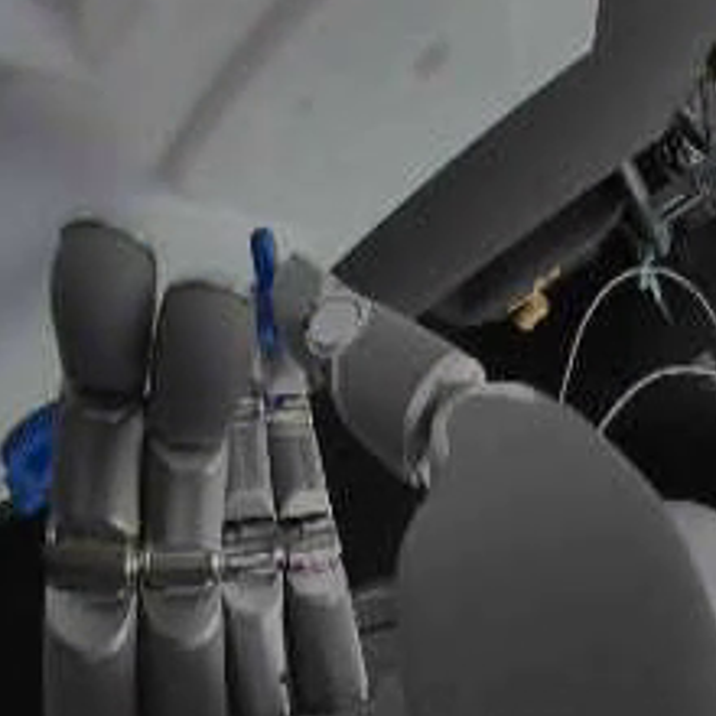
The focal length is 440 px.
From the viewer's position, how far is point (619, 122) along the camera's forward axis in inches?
13.62

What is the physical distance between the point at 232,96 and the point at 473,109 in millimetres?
130

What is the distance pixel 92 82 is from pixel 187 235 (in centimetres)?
7.5

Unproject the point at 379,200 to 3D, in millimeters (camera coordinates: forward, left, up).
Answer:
(241, -12, 71)

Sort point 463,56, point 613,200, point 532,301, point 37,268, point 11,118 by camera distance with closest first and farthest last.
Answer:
point 11,118
point 37,268
point 463,56
point 613,200
point 532,301

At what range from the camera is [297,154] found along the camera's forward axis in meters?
0.161

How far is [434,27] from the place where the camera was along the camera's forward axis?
0.138m

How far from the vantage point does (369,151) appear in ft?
0.614

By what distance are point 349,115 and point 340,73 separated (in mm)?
22

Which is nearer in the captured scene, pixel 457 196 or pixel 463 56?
pixel 463 56

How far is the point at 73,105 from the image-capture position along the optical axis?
8.8 cm

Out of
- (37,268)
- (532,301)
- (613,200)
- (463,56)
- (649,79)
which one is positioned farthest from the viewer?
(532,301)

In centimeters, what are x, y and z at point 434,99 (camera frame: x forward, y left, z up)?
(17.8, -3.2, 9.0)

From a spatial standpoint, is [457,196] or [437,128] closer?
[437,128]

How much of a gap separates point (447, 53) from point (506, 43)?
0.112 feet

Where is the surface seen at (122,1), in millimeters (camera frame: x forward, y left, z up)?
(76, 49, 63)

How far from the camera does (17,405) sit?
0.538 feet

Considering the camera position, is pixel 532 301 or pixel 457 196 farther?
pixel 532 301

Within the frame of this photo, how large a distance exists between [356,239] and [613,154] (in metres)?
0.357

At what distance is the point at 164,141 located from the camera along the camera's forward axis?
0.117 metres

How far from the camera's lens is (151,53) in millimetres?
92

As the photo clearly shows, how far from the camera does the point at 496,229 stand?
47.1 cm

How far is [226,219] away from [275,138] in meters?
0.037
